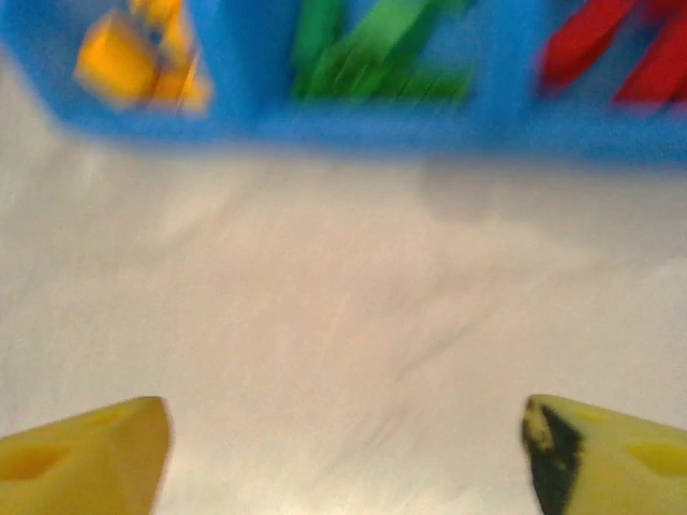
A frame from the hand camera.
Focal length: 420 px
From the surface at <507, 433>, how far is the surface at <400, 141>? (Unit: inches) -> 7.1 inches
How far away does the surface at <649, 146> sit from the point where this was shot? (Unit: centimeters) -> 20.7 centimeters
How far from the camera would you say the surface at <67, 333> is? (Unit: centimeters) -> 33.5 centimeters
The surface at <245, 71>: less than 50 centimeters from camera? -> Yes
